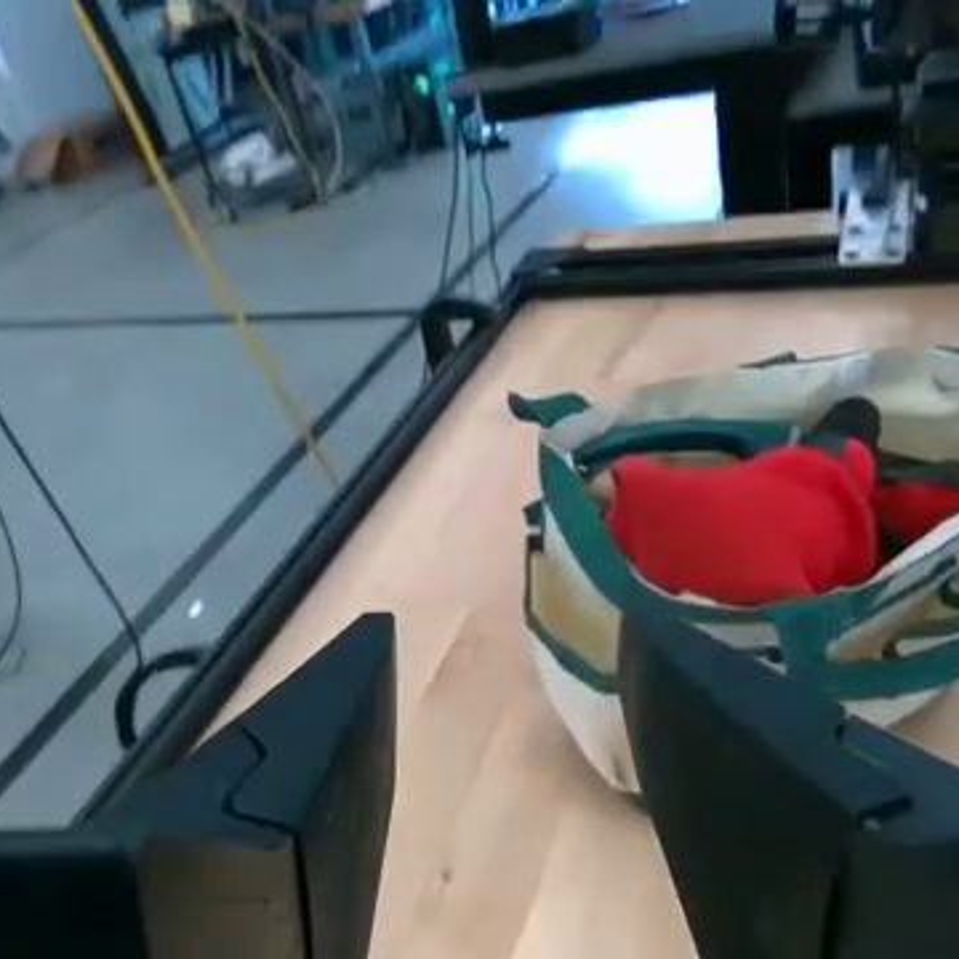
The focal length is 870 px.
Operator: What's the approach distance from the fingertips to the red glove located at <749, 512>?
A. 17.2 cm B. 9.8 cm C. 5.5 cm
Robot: A. 17.2 cm
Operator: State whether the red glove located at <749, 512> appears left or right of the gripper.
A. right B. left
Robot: A. right
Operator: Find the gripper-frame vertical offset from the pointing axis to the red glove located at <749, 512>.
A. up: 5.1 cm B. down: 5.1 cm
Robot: B. down: 5.1 cm
